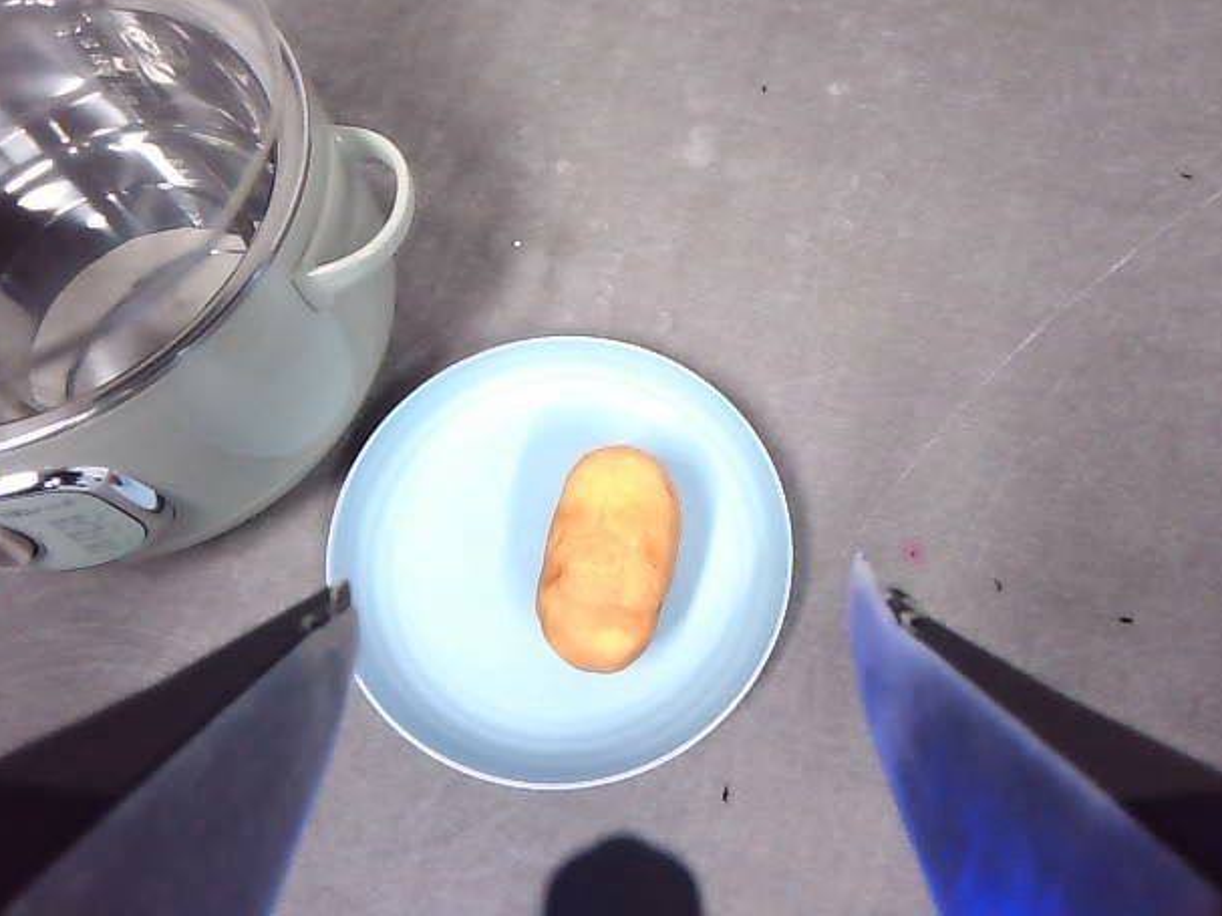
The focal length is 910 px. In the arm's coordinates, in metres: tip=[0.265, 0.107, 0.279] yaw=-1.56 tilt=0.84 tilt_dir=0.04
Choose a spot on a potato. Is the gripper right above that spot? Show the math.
Potato: pixel (617, 522)
Going straight down, the gripper lands at: (621, 789)
Error right in the picture ≈ -0.002 m
Error up in the picture ≈ 0.091 m
Picture right, in the arm's axes = (cos(yaw), sin(yaw)) = (cos(-1.56), sin(-1.56)) = (0.011, -1.000)
Picture up, in the arm's axes = (-sin(yaw), cos(yaw)) = (1.000, 0.011)
Move = error right × picture right + error up × picture up = -0.002 × (0.011, -1.000) + 0.091 × (1.000, 0.011) = (0.091, 0.003) m
Goal = tip + move = (0.265, 0.107) + (0.091, 0.003) = (0.356, 0.110) m
Length of the move = √(0.091² + 0.003²) = 0.091 m
Lined up (within 0.02 m)? 0.091 ≥ 0.02, so no
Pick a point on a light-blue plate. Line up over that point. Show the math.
Light-blue plate: pixel (451, 492)
Going straight down, the gripper lands at: (621, 789)
Error right in the picture ≈ -0.079 m
Error up in the picture ≈ 0.125 m
Picture right, in the arm's axes = (cos(yaw), sin(yaw)) = (cos(-1.56), sin(-1.56)) = (0.011, -1.000)
Picture up, in the arm's axes = (-sin(yaw), cos(yaw)) = (1.000, 0.011)
Move = error right × picture right + error up × picture up = -0.079 × (0.011, -1.000) + 0.125 × (1.000, 0.011) = (0.124, 0.080) m
Goal = tip + move = (0.265, 0.107) + (0.124, 0.080) = (0.389, 0.187) m
Length of the move = √(0.124² + 0.080²) = 0.148 m
Lined up to begin with (within 0.02 m)? 0.148 ≥ 0.02, so no
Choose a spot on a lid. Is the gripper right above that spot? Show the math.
Lid: pixel (119, 79)
Going straight down, the gripper lands at: (621, 789)
Error right in the picture ≈ -0.227 m
Error up in the picture ≈ 0.287 m
Picture right, in the arm's axes = (cos(yaw), sin(yaw)) = (cos(-1.56), sin(-1.56)) = (0.011, -1.000)
Picture up, in the arm's axes = (-sin(yaw), cos(yaw)) = (1.000, 0.011)
Move = error right × picture right + error up × picture up = -0.227 × (0.011, -1.000) + 0.287 × (1.000, 0.011) = (0.285, 0.230) m
Goal = tip + move = (0.265, 0.107) + (0.285, 0.230) = (0.550, 0.337) m
Length of the move = √(0.285² + 0.230²) = 0.366 m
Lined up (within 0.02 m)? 0.366 ≥ 0.02, so no
